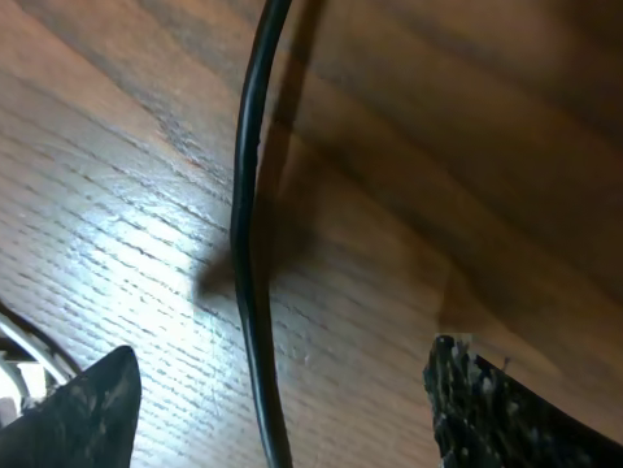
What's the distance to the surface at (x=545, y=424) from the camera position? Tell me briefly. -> Roughly 6.5 cm.
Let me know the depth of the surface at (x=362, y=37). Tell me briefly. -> About 9.3 cm from the camera.
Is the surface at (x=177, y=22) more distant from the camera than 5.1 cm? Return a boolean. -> True
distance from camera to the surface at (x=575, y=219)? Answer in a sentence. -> The depth is 10.3 cm.
